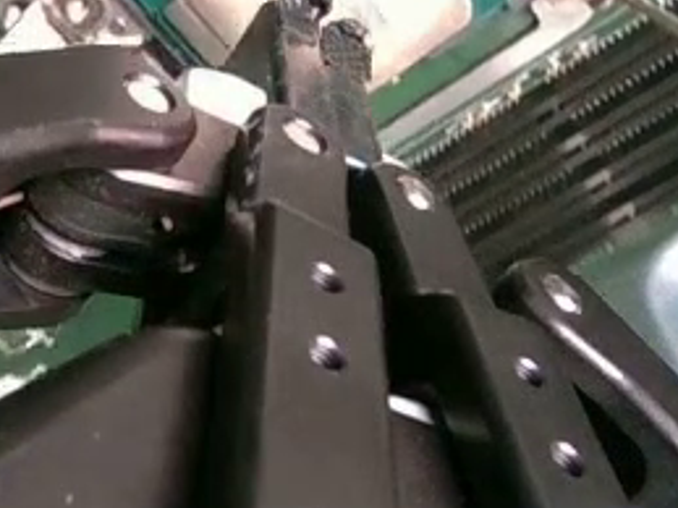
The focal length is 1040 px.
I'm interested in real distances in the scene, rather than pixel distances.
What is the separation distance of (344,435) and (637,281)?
0.16m

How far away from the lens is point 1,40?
0.18m

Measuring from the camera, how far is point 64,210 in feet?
0.35

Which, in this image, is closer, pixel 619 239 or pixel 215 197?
pixel 215 197

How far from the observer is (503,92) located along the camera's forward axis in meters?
0.20

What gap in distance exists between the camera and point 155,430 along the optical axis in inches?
3.06

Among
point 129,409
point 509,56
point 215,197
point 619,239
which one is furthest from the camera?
point 619,239

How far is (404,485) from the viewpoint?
88 mm

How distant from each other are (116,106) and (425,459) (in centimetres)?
4.7

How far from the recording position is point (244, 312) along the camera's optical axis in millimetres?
87

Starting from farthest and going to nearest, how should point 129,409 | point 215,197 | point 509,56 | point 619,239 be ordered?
point 619,239
point 509,56
point 215,197
point 129,409

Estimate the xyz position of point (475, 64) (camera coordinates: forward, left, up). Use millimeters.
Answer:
(194, -25, 35)

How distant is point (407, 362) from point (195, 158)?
0.03 m

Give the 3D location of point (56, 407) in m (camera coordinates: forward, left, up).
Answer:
(0.074, 0.020, -0.011)

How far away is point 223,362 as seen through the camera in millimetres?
85

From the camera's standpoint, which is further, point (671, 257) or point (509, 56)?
point (671, 257)

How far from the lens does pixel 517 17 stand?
0.619 feet

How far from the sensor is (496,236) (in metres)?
0.22

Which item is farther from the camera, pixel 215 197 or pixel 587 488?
pixel 215 197

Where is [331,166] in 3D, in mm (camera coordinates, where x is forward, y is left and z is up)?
(121, 1, 10)

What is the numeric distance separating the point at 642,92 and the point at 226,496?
151mm

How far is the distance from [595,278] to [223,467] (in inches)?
6.53

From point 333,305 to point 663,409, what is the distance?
0.04m
